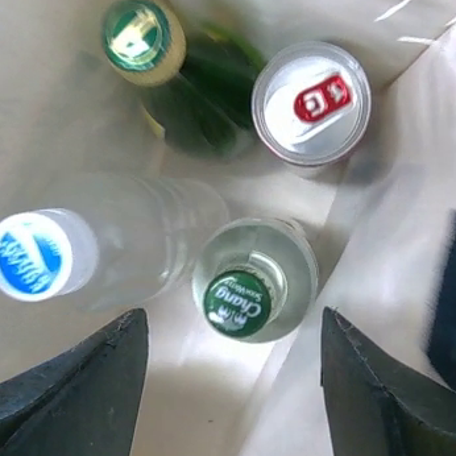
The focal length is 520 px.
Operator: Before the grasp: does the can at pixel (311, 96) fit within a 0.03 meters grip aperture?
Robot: No.
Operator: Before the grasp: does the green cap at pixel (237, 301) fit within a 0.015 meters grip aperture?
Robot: No.
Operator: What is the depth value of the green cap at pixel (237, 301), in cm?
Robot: 20.3
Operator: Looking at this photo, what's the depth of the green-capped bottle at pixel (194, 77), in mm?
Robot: 221
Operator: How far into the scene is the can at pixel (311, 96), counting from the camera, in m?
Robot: 0.225
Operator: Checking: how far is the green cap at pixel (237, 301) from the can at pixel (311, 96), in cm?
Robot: 9.5
